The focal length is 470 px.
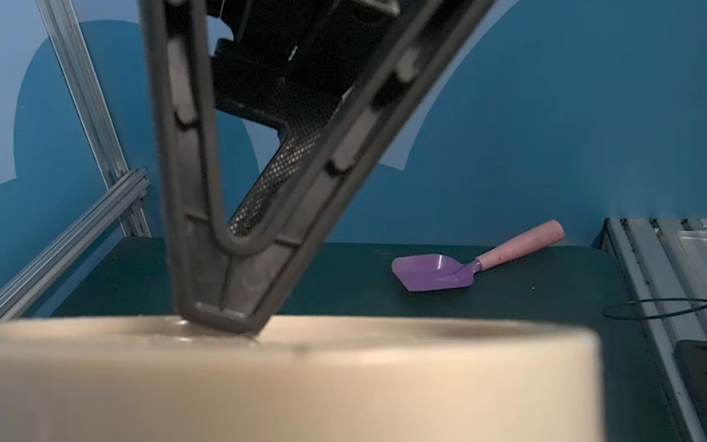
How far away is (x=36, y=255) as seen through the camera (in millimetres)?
559

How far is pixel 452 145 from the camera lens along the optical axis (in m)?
0.643

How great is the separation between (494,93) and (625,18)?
12.9 cm

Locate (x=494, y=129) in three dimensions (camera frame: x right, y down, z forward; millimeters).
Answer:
(159, -99, 632)

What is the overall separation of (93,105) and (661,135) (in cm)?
72.4

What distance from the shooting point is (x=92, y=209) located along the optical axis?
64.4 centimetres

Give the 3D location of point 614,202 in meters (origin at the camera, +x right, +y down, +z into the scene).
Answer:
(0.308, -0.017, 0.675)

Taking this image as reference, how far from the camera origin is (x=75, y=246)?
0.597 metres

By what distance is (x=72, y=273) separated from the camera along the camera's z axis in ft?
2.003

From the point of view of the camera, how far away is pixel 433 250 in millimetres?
669

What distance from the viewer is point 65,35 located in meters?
0.590

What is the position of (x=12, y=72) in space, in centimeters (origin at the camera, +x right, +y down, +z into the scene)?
(-42.8, -17.6, 52.2)

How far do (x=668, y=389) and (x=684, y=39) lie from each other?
0.332 m

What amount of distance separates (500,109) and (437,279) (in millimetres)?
202

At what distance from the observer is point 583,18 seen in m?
0.574

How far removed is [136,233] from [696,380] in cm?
71.1

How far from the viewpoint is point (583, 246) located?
70.6cm

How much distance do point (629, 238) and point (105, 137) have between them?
721mm
